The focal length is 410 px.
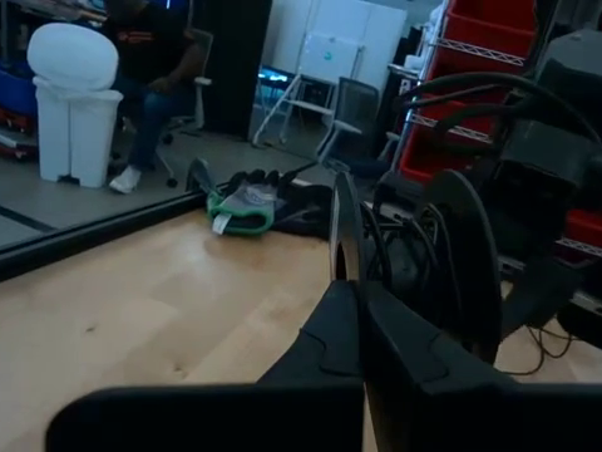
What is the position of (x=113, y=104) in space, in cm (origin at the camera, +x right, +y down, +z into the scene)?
(-112.2, -72.6, 249.8)

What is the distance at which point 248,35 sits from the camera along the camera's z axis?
4068 mm

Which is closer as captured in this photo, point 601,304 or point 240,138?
point 601,304

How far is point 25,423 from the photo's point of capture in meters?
0.22

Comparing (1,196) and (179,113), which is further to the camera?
(179,113)

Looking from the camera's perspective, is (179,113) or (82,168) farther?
(179,113)

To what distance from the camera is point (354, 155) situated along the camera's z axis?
10.354 ft

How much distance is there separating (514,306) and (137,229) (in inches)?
14.95

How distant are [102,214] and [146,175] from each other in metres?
0.81

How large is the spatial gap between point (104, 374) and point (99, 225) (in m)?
0.20

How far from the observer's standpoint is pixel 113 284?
1.153 feet

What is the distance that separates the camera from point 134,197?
261.7 centimetres

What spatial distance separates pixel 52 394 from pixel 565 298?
0.30 metres

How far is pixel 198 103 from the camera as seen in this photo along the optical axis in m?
3.07

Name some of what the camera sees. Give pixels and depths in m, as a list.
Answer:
- white bin (75, 99): 2.415 m

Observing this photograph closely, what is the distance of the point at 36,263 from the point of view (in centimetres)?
34.7

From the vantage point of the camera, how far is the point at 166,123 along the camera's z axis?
282.0 cm

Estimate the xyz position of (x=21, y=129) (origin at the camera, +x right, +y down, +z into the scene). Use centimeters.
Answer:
(-188.7, -65.0, 284.6)
